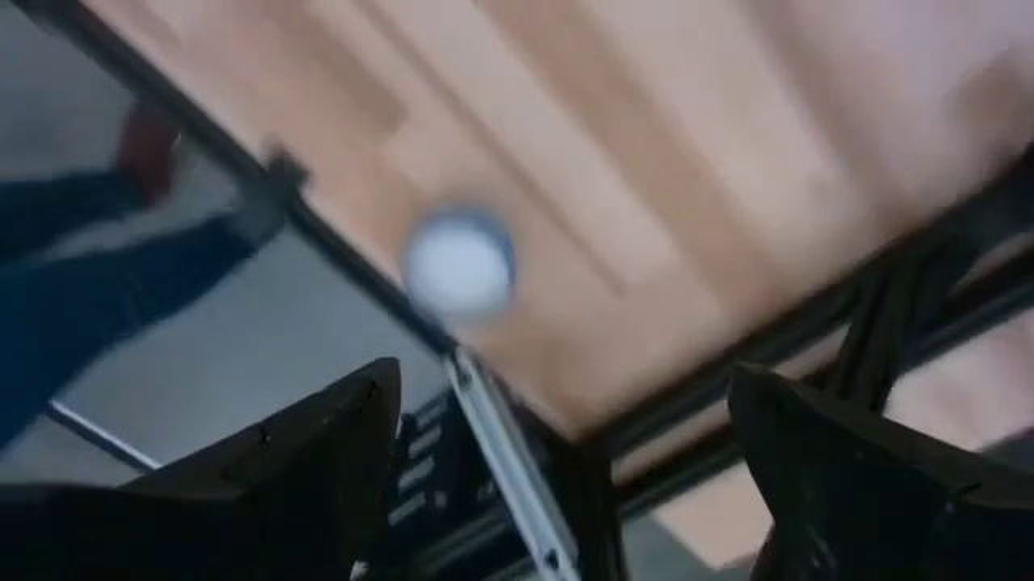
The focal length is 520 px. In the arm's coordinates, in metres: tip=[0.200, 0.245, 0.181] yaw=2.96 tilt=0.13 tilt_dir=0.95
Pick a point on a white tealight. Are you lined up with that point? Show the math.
White tealight: at (461, 262)
Spot straight below the gripper: (558, 162)
Offset right in the image ≈ -0.049 m
Offset up in the image ≈ -0.044 m
Image right, in the arm's axes = (cos(yaw), sin(yaw)) = (cos(2.96), sin(2.96)) = (-0.984, 0.181)
Image up, in the arm's axes = (-sin(yaw), cos(yaw)) = (-0.181, -0.984)
Move = offset right · image right + offset up · image up = -0.049 · (-0.984, 0.181) + (-0.044) · (-0.181, -0.984) = (0.056, 0.034) m
New position = tip + move = (0.200, 0.245) + (0.056, 0.034) = (0.256, 0.279) m
Length of the move = √(0.056² + 0.034²) = 0.066 m
Lined up (within 0.02 m)? 0.066 ≥ 0.02, so no
